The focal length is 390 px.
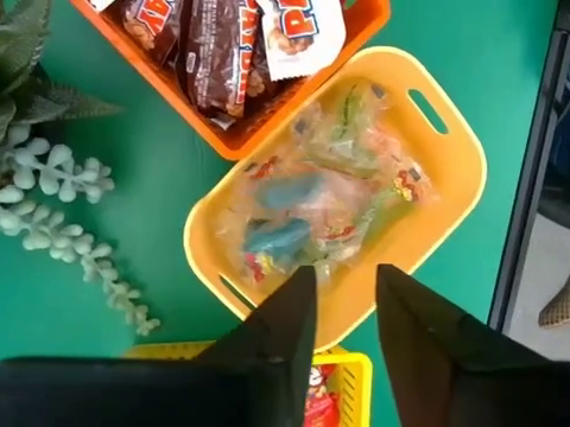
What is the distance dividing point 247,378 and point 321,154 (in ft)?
0.561

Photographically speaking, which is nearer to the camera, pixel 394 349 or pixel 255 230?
pixel 394 349

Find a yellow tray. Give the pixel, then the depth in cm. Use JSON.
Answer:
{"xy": [453, 125], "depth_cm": 20.5}

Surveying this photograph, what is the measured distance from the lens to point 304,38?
0.187 metres

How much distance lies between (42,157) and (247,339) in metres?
0.153

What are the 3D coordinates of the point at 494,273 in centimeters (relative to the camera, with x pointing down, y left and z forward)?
(4.5, -15.8, 28.4)

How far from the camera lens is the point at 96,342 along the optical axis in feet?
0.795

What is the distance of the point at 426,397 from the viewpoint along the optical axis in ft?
0.221

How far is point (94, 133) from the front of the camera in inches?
8.96

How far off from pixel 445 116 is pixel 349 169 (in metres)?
0.058

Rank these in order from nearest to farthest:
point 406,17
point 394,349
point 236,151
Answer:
point 394,349 < point 236,151 < point 406,17

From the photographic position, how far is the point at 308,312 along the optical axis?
8.4 centimetres

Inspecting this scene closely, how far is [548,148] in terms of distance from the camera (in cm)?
28.2

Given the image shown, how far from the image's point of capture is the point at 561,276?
573mm

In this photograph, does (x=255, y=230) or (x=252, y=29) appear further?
(x=255, y=230)

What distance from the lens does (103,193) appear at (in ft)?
0.760

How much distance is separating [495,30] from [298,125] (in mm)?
167

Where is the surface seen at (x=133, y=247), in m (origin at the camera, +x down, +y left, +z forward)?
(0.021, 0.093, 0.238)
